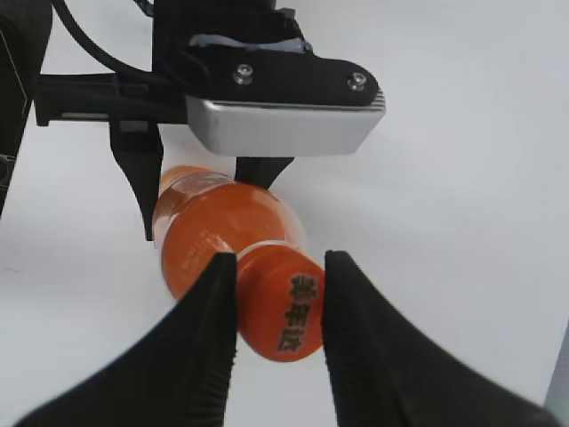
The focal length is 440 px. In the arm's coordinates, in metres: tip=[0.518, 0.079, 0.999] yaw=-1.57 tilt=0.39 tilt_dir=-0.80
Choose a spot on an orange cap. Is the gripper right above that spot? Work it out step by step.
Orange cap: at (286, 310)
Spot straight below the gripper: (282, 288)
Offset right in the picture ≈ -0.002 m
Offset up in the picture ≈ -0.002 m
Picture right, in the arm's axes = (cos(yaw), sin(yaw)) = (cos(-1.57), sin(-1.57)) = (0.001, -1.000)
Picture up, in the arm's axes = (-sin(yaw), cos(yaw)) = (1.000, 0.001)
Move = offset right × picture right + offset up × picture up = -0.002 × (0.001, -1.000) + (-0.002) × (1.000, 0.001) = (-0.002, 0.002) m
Target = tip + move = (0.518, 0.079) + (-0.002, 0.002) = (0.516, 0.081) m
Length of the move = √((-0.002)² + 0.002²) = 0.003 m
Lined up (within 0.02 m)? 0.003 < 0.02, so yes
